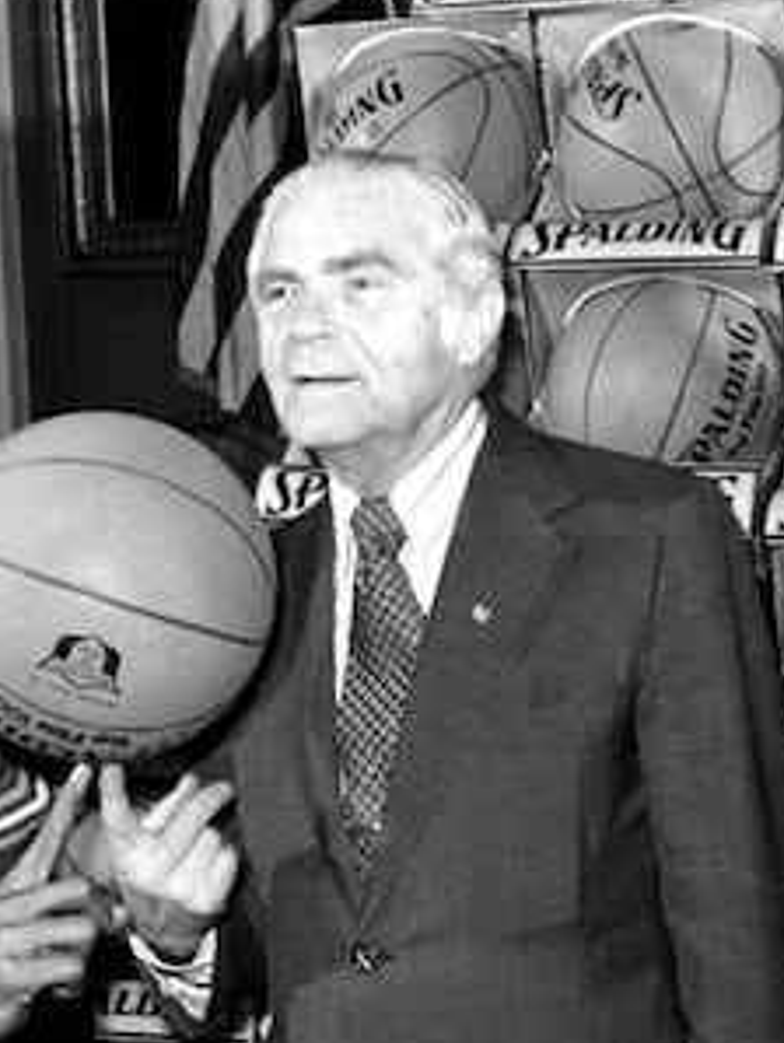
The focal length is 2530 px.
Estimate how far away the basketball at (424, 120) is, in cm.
359.0
